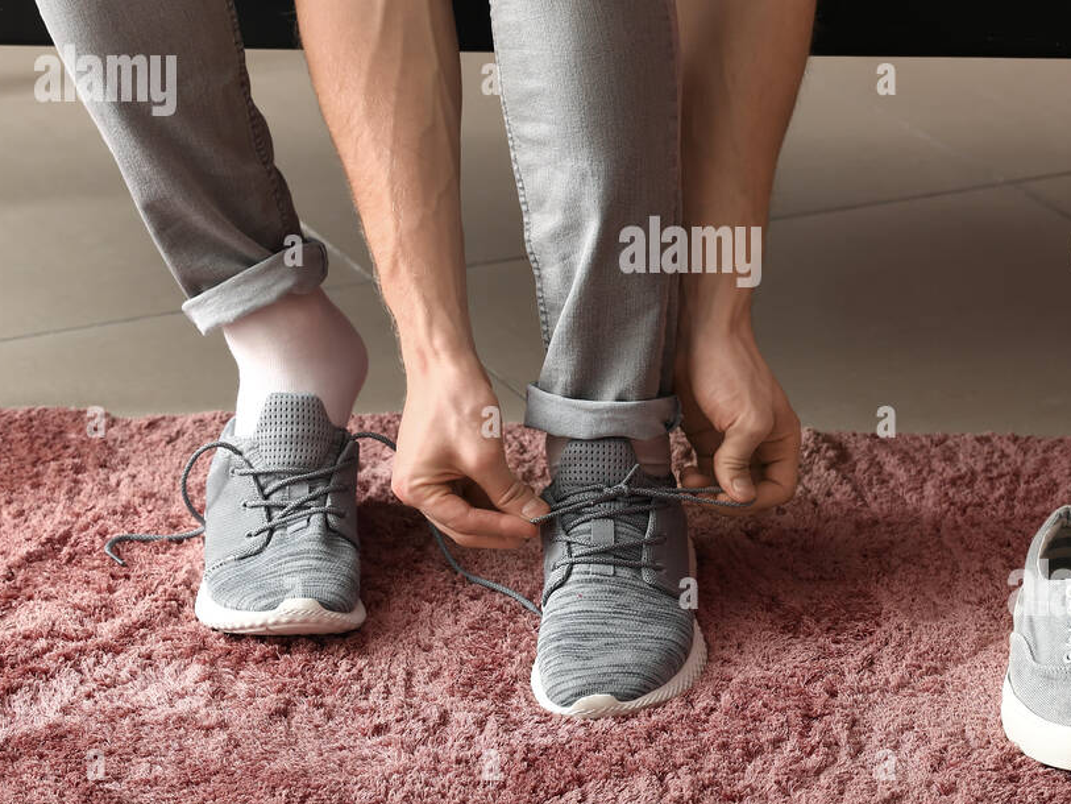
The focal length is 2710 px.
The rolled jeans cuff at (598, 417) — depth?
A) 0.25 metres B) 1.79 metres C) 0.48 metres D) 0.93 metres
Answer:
B
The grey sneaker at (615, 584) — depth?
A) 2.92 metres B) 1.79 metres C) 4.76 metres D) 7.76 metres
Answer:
B
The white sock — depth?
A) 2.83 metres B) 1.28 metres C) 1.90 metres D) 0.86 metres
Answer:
C
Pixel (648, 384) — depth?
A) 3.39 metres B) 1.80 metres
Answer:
B
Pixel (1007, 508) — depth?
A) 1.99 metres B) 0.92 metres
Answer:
A
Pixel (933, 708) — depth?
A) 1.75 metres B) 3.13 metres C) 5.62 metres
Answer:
A
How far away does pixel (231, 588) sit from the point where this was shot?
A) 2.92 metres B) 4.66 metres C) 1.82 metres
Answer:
C
